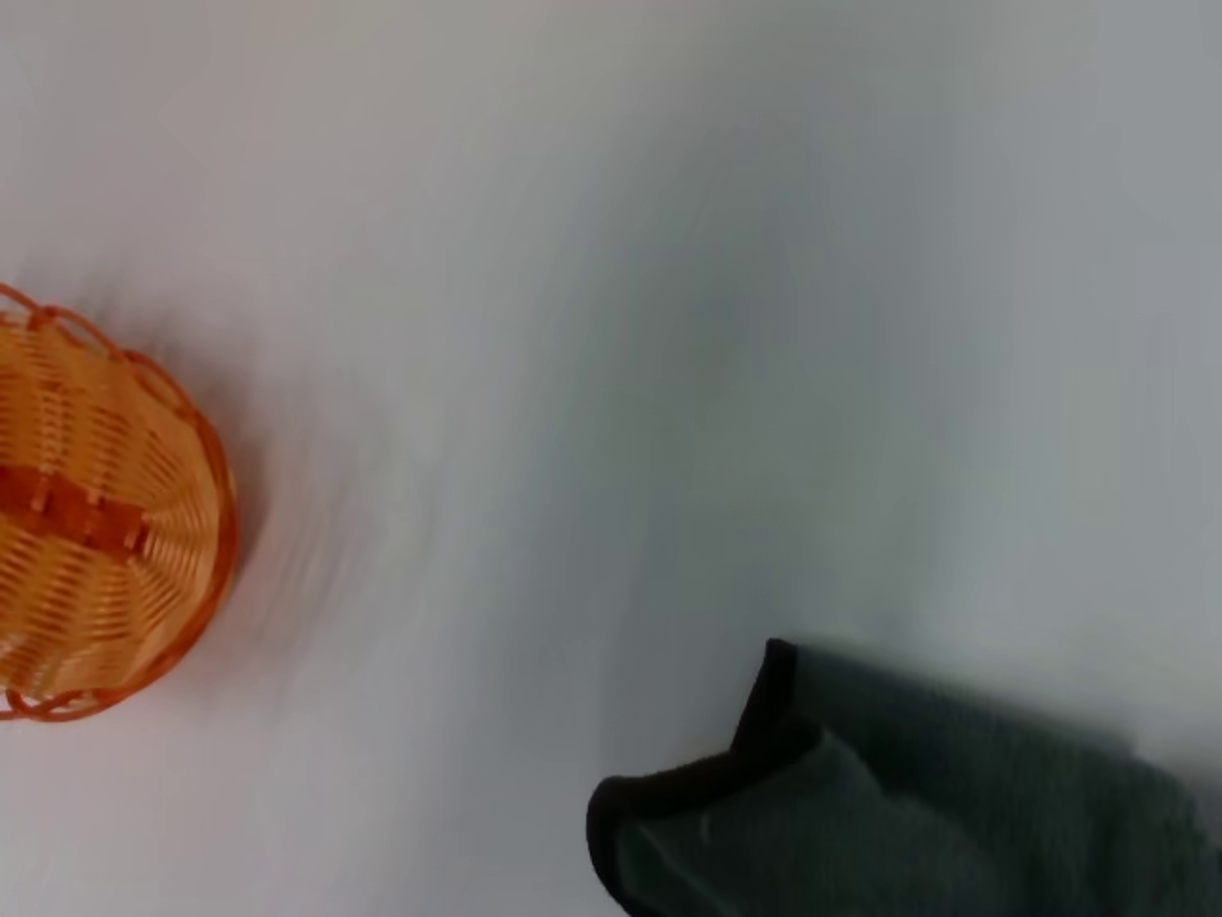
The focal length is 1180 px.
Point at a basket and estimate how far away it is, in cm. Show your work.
Pixel: (107, 600)
Opposite edges: (119, 350), (119, 700)
Span in the image = 700 − 350 = 350 px
Physical span ≈ 9.3 cm
Distance = focal length × physical span ÷ span in the image = 1180 × 9.3 ÷ 350 = 31.4 cm
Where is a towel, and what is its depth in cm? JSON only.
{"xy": [867, 793], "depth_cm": 26.3}
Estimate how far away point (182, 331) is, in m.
0.33
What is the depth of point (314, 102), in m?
0.33
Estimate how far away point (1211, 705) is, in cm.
29.0
